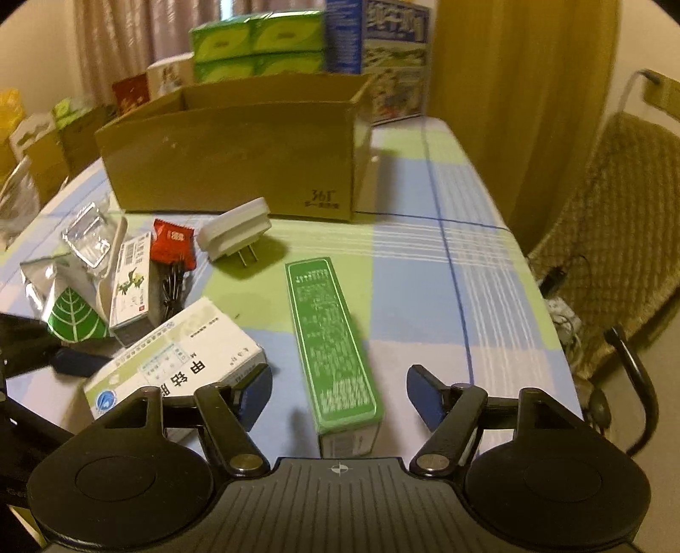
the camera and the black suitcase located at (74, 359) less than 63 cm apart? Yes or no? I don't see the black suitcase anywhere in the frame.
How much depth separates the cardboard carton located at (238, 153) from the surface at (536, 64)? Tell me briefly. 20.8 cm more distance.
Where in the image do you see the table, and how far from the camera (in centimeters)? (425, 204), 36.6 cm
